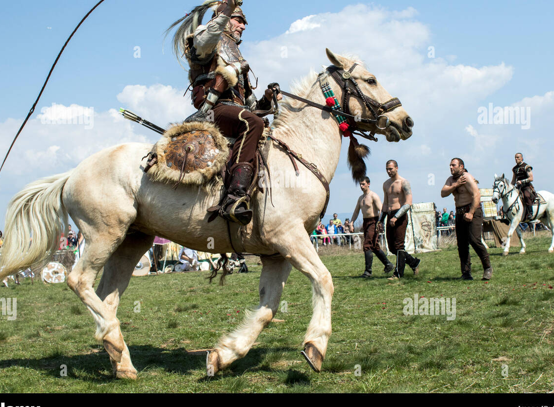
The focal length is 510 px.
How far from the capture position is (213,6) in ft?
18.4

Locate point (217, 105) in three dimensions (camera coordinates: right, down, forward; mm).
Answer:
(-606, -1007, 5270)

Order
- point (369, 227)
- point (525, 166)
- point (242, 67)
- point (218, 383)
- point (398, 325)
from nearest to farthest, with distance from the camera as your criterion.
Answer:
point (218, 383)
point (242, 67)
point (398, 325)
point (369, 227)
point (525, 166)

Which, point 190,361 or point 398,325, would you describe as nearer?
point 190,361

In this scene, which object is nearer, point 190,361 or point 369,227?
point 190,361

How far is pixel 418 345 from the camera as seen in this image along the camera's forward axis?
5.44 m

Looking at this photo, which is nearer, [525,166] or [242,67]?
[242,67]

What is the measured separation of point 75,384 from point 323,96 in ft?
12.5

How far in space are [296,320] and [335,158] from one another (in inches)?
119

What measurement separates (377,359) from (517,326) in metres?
2.03

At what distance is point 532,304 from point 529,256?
29.1 ft

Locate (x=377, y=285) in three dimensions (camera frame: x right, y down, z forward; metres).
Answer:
(2.09, 1.71, 10.62)

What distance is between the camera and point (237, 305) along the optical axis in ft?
31.3

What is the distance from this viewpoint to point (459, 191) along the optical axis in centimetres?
1071

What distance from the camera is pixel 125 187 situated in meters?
5.19

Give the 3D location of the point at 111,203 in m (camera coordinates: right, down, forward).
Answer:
(-1.66, -0.01, 5.16)

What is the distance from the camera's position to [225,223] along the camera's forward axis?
16.6 ft

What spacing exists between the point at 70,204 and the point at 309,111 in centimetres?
273

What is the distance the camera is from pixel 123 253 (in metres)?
5.89

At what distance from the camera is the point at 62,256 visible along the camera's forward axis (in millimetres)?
20685

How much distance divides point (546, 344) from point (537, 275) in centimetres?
558

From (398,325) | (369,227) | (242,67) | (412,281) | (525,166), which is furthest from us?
(525,166)
